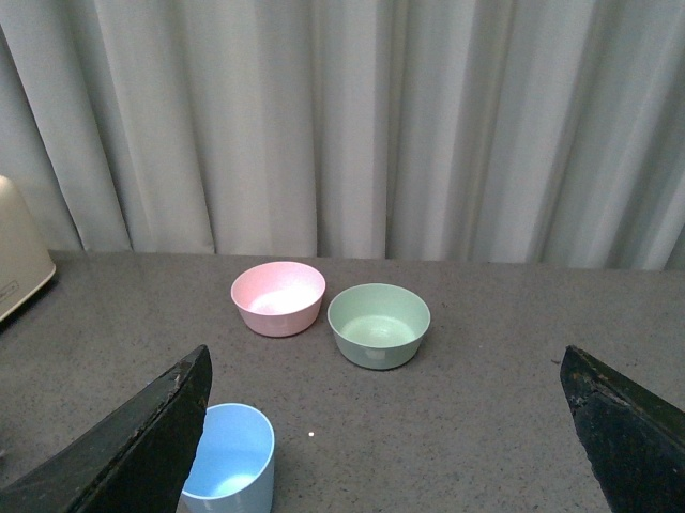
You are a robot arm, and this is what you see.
viewer distance to pixel x=92, y=364 - 19 inches
line length pixel x=185, y=376 to pixel x=117, y=404 - 17 inches
depth to pixel x=89, y=425 - 16 inches
viewer distance to pixel x=160, y=459 - 3 inches
farthest of pixel x=185, y=376 and pixel x=117, y=404 - pixel x=117, y=404
farther item, pixel x=622, y=316 vs pixel x=304, y=470 - pixel x=622, y=316
